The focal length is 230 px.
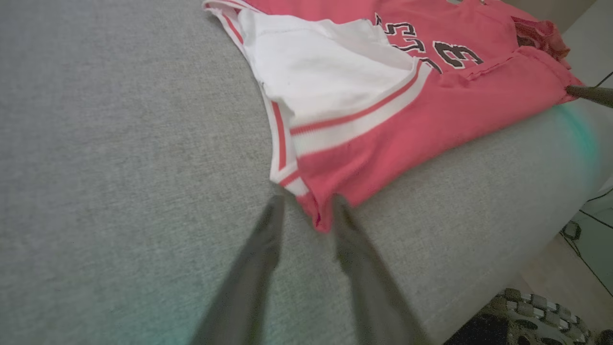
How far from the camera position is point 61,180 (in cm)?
9.6

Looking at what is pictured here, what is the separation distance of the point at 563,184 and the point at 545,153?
0.113 ft

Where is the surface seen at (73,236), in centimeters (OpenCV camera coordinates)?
(-9.3, 2.2, 8.9)

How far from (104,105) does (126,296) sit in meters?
0.10

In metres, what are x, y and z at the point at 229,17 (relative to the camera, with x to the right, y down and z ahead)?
(-0.058, -0.124, 0.172)

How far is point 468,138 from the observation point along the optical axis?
17.8cm

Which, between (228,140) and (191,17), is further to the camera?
(191,17)

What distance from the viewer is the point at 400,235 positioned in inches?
5.22

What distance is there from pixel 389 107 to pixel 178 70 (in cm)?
13.1

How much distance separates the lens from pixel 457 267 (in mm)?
137

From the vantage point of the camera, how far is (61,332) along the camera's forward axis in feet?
0.25

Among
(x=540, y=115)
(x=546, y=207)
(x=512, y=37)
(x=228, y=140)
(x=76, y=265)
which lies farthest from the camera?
(x=512, y=37)

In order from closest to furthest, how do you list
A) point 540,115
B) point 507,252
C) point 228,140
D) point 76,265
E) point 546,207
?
point 76,265 → point 228,140 → point 507,252 → point 546,207 → point 540,115

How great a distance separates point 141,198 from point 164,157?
2.3 cm

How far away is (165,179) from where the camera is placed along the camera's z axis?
108 millimetres

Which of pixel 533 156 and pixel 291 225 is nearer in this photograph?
pixel 291 225

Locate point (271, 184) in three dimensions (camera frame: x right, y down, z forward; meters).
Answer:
(-0.018, 0.001, 0.122)

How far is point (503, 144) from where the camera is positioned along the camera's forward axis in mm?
202

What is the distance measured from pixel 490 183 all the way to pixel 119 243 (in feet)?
0.77

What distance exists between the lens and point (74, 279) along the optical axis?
8.3 centimetres

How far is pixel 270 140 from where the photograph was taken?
0.13 metres

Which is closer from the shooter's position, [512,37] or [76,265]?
[76,265]

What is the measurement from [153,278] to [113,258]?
0.02m
